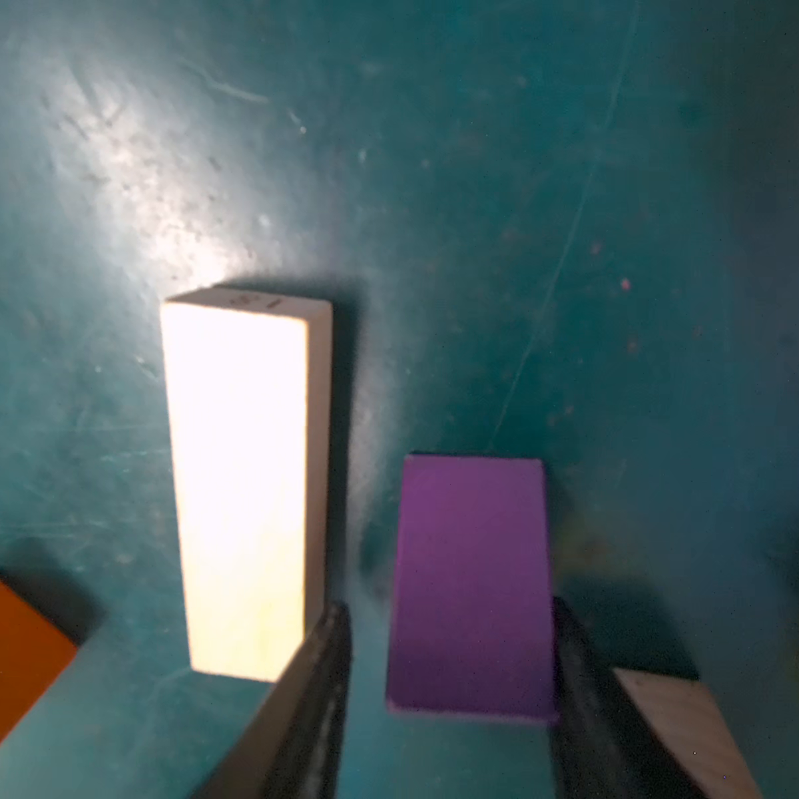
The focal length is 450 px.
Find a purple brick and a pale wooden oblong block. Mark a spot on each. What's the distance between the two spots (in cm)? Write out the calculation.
Purple brick: at (473, 634), depth ~ 7.9 cm
Pale wooden oblong block: at (246, 342), depth ~ 7.2 cm
Gap in the image plane ~ 6.0 cm
Depth gap = 7.9 - 7.2 = 0.7 cm
Distance = sqrt(gap in the image plane**2 + depth gap**2) = sqrt(6.0**2 + 0.7**2) = 6.0 cm
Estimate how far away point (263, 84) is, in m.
0.075
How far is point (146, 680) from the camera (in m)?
0.115
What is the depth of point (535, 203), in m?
0.078
